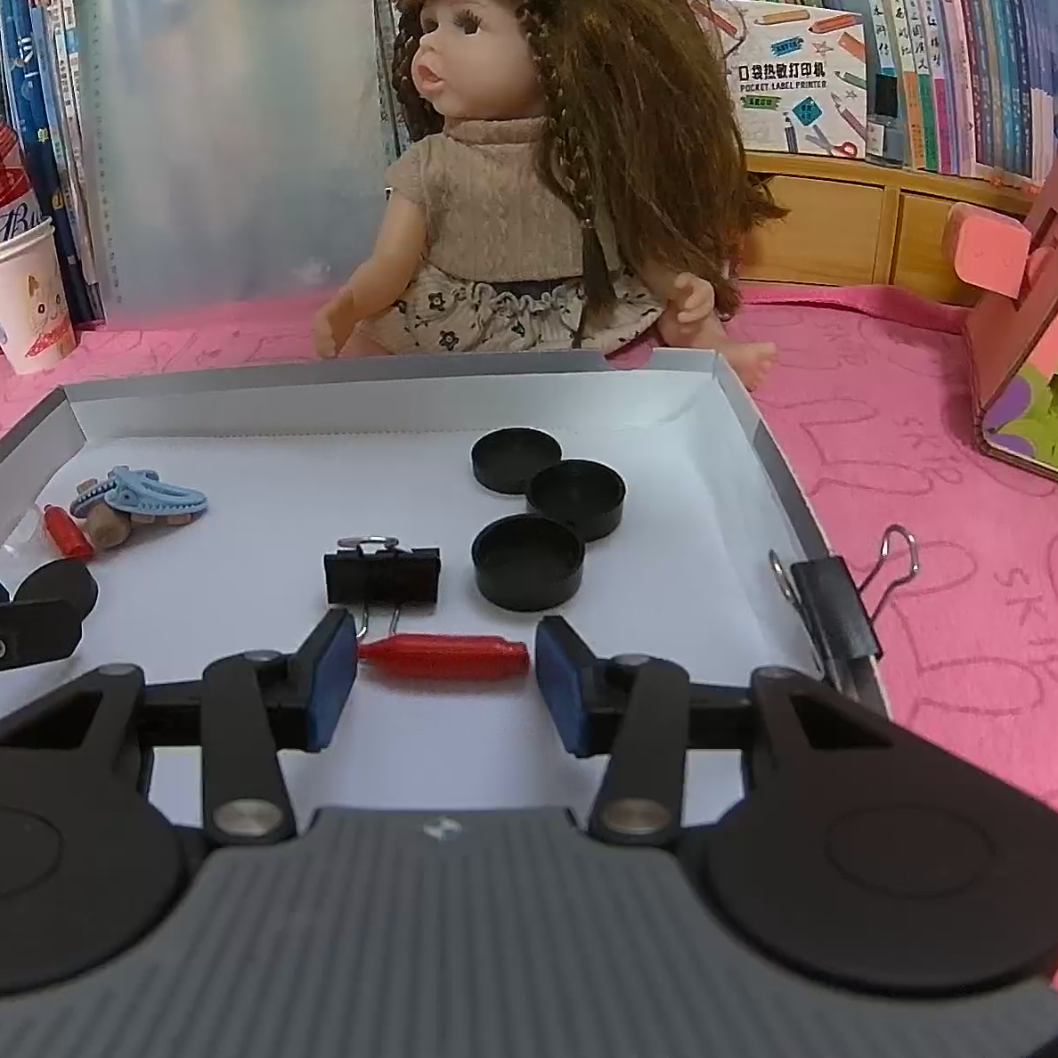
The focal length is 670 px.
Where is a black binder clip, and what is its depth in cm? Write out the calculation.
Location: (382, 573)
Edge pixels: (326, 587), (438, 582)
Size in pixels = √((438 - 326)² + (587 - 582)²) = 112 px
Real size ≈ 3.4 cm
Distance from the camera = focal length · real size / size in pixels = 670 · 3.4 / 112 = 20.3 cm
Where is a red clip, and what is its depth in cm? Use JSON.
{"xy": [444, 658], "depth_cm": 16.8}
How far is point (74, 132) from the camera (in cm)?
38.7
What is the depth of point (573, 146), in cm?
26.3
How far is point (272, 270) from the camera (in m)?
0.417
